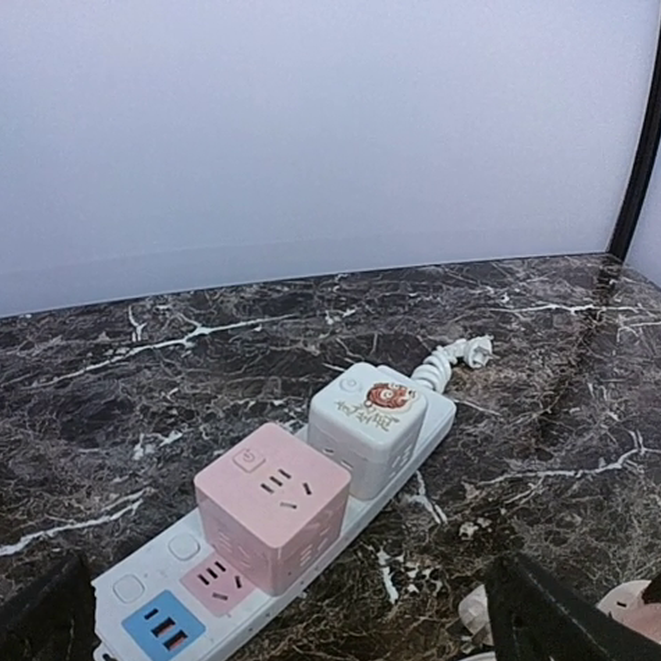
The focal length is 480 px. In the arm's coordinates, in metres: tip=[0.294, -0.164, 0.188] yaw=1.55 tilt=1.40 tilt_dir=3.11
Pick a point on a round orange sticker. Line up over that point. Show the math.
Round orange sticker: pixel (388, 401)
Spot straight below the gripper: below the picture
Gap right in the picture ≈ 0.062 m
Gap up in the picture ≈ 0.163 m
Picture right, in the arm's axes = (cos(yaw), sin(yaw)) = (cos(1.55), sin(1.55)) = (0.021, 1.000)
Picture up, in the arm's axes = (-sin(yaw), cos(yaw)) = (-1.000, 0.021)
Move = gap right × picture right + gap up × picture up = 0.062 × (0.021, 1.000) + 0.163 × (-1.000, 0.021) = (-0.162, 0.065) m
Goal = tip + move = (0.294, -0.164) + (-0.162, 0.065) = (0.132, -0.099) m
Distance to move = √((-0.162)² + 0.065²) = 0.175 m
Lined up before moving (within 0.02 m)? 0.175 ≥ 0.02, so no
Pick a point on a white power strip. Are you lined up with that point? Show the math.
White power strip: pixel (131, 585)
Spot straight below the gripper: below the picture
Gap right in the picture ≈ -0.082 m
Gap up in the picture ≈ 0.069 m
Picture right, in the arm's axes = (cos(yaw), sin(yaw)) = (cos(1.55), sin(1.55)) = (0.021, 1.000)
Picture up, in the arm's axes = (-sin(yaw), cos(yaw)) = (-1.000, 0.021)
Move = gap right × picture right + gap up × picture up = -0.082 × (0.021, 1.000) + 0.069 × (-1.000, 0.021) = (-0.071, -0.081) m
Goal = tip + move = (0.294, -0.164) + (-0.071, -0.081) = (0.223, -0.245) m
Distance to move = √((-0.071)² + (-0.081)²) = 0.108 m
Lined up (within 0.02 m)? 0.108 ≥ 0.02, so no
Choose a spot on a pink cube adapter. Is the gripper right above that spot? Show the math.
Pink cube adapter: pixel (270, 508)
Spot straight below the gripper: below the picture
Gap right in the picture ≈ -0.006 m
Gap up in the picture ≈ 0.087 m
Picture right, in the arm's axes = (cos(yaw), sin(yaw)) = (cos(1.55), sin(1.55)) = (0.021, 1.000)
Picture up, in the arm's axes = (-sin(yaw), cos(yaw)) = (-1.000, 0.021)
Move = gap right × picture right + gap up × picture up = -0.006 × (0.021, 1.000) + 0.087 × (-1.000, 0.021) = (-0.087, -0.004) m
Goal = tip + move = (0.294, -0.164) + (-0.087, -0.004) = (0.207, -0.168) m
Distance to move = √((-0.087)² + (-0.004)²) = 0.087 m
Lined up (within 0.02 m)? 0.087 ≥ 0.02, so no
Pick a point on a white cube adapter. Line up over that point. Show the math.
White cube adapter: pixel (370, 425)
Spot straight below the gripper: below the picture
Gap right in the picture ≈ 0.048 m
Gap up in the picture ≈ 0.144 m
Picture right, in the arm's axes = (cos(yaw), sin(yaw)) = (cos(1.55), sin(1.55)) = (0.021, 1.000)
Picture up, in the arm's axes = (-sin(yaw), cos(yaw)) = (-1.000, 0.021)
Move = gap right × picture right + gap up × picture up = 0.048 × (0.021, 1.000) + 0.144 × (-1.000, 0.021) = (-0.143, 0.051) m
Goal = tip + move = (0.294, -0.164) + (-0.143, 0.051) = (0.151, -0.113) m
Distance to move = √((-0.143)² + 0.051²) = 0.152 m
Lined up before moving (within 0.02 m)? 0.152 ≥ 0.02, so no
